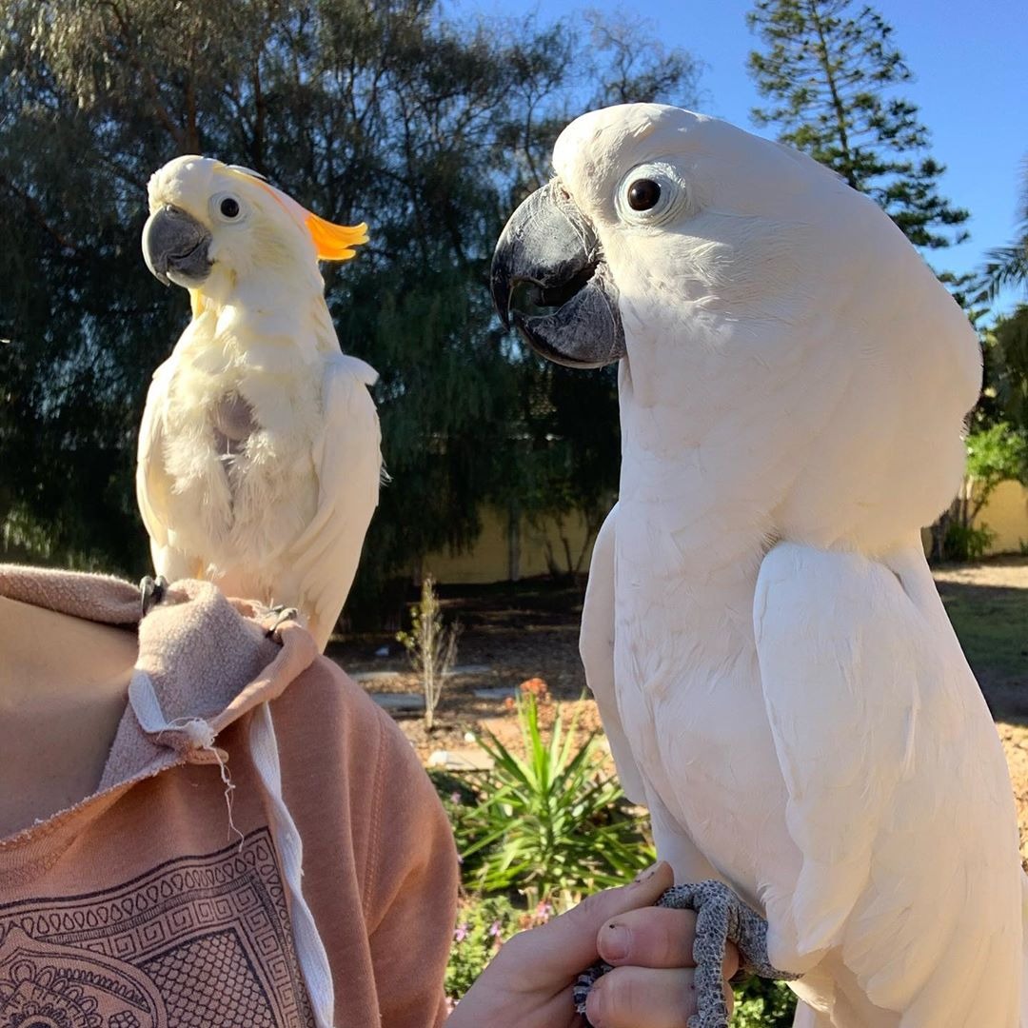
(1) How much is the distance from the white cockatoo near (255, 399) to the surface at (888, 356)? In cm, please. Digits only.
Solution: 36.8
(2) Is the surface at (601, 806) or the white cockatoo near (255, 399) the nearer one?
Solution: white cockatoo near (255, 399)
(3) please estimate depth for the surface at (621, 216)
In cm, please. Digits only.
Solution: 44.3
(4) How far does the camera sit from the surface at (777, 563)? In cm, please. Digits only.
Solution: 42.6
